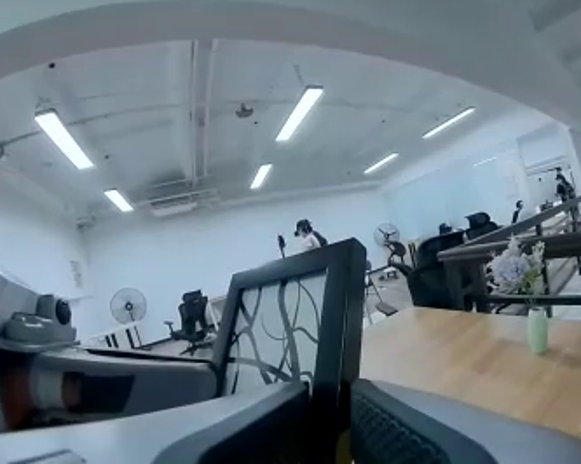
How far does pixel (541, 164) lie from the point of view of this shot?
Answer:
366.0 centimeters
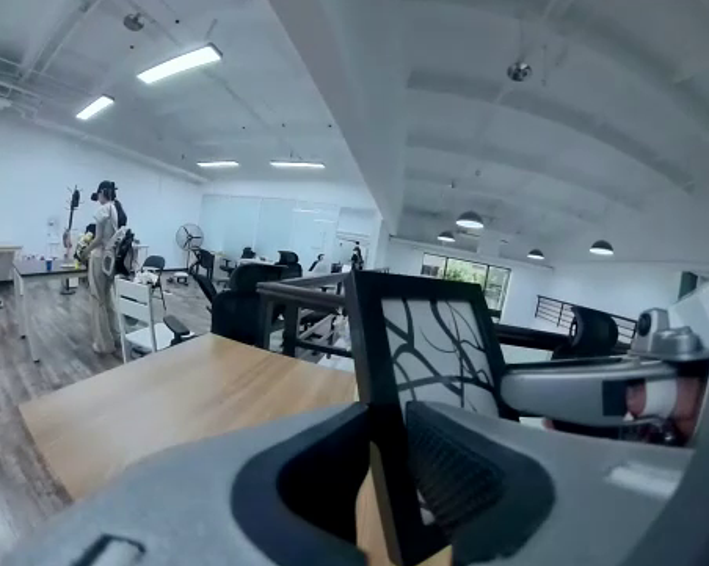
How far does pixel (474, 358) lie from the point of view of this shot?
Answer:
13.1 centimeters
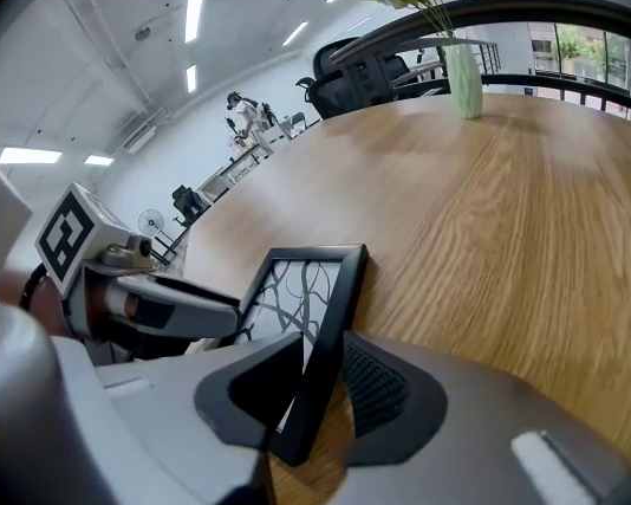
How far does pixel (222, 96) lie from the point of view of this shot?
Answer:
371.0 centimeters
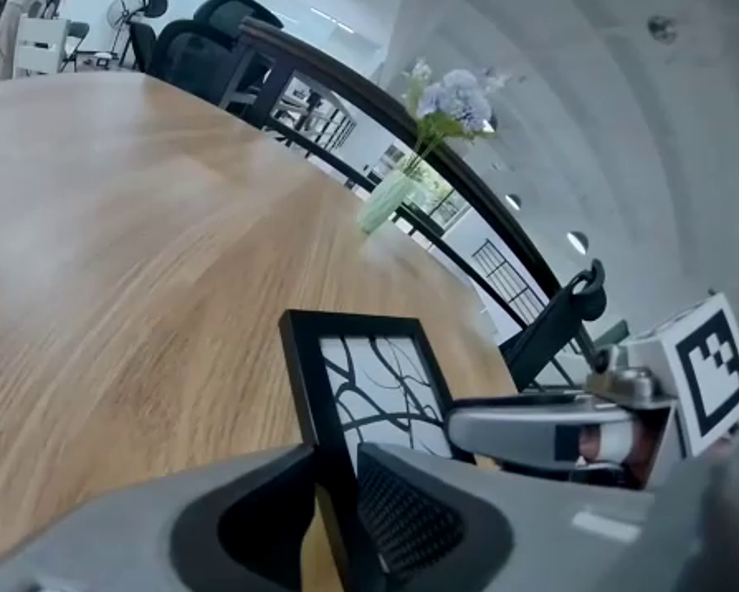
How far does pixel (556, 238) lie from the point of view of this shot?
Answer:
619.8 centimeters
